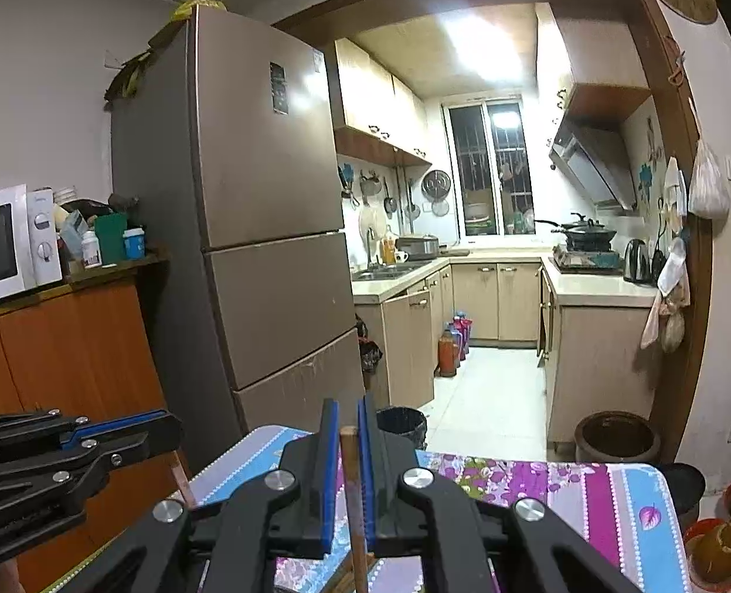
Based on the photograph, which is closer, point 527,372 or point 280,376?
point 280,376

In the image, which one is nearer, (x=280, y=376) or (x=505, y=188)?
(x=280, y=376)

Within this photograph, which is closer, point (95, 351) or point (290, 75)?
point (95, 351)

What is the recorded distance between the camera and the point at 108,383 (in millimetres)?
727

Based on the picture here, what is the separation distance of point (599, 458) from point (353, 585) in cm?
125.2

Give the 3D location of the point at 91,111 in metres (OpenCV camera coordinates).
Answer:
(-0.981, -0.710, 0.899)

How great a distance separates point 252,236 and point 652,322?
1.397 metres

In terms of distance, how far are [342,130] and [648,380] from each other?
195.8cm

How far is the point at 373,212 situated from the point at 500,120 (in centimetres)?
159.6

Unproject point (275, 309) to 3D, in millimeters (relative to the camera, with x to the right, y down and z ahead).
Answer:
(-239, 33, 937)

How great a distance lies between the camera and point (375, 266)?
2.701 metres

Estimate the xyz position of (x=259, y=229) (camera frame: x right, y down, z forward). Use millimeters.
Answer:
(-269, -174, 888)

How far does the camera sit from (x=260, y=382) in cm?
88.4

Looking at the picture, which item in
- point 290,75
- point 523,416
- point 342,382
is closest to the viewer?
point 290,75

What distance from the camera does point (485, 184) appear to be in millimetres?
3205

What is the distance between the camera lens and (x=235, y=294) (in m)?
0.823

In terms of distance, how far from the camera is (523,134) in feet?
9.576

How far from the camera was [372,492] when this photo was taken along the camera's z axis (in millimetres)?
73

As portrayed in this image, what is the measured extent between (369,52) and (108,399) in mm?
2449

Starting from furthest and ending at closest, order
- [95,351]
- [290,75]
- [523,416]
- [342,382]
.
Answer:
[523,416]
[342,382]
[290,75]
[95,351]

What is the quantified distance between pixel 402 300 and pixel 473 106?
239.0cm

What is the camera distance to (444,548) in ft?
0.174

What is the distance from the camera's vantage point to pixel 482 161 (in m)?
3.150
